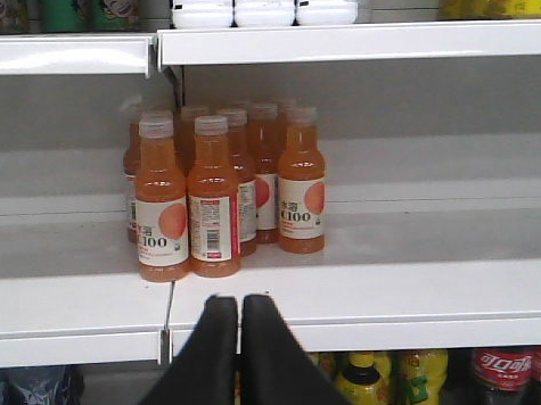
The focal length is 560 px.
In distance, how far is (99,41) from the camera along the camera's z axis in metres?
0.48

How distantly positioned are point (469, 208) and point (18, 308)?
0.69 m

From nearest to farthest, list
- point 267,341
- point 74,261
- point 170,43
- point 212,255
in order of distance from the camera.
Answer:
point 267,341
point 170,43
point 212,255
point 74,261

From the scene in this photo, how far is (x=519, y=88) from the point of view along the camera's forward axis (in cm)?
89.1

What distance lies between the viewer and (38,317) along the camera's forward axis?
1.968ft

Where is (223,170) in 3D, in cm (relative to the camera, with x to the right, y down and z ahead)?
(-5.6, -3.9, 66.9)

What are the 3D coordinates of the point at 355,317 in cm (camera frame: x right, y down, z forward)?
(8.9, 12.2, 60.5)

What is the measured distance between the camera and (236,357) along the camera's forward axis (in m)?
0.10

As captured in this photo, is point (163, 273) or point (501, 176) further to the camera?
point (501, 176)

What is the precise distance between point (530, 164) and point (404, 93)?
0.783 ft

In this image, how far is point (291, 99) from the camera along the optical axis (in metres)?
0.83

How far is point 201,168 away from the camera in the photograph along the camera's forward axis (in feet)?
2.19

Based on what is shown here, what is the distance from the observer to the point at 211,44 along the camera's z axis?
0.49 metres

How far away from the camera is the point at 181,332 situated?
584mm

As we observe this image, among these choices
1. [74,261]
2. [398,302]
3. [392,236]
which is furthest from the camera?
[392,236]

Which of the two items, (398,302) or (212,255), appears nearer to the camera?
(398,302)

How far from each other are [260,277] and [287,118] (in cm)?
20.9

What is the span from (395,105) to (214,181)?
0.36m

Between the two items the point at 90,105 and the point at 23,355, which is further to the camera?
the point at 90,105

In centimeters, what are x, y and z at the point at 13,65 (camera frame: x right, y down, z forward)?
(-22.3, -11.9, 47.8)

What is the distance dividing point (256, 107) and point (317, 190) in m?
0.14

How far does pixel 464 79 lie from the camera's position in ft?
2.88

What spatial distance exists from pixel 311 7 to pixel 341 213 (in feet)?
1.36
